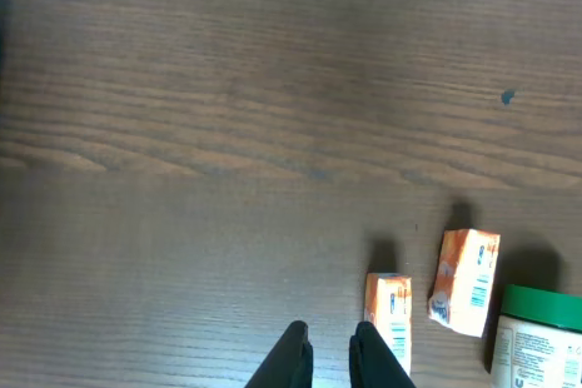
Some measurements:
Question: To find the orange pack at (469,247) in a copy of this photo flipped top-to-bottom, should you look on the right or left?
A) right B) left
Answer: A

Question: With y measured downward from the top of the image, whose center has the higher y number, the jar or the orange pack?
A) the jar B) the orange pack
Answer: A

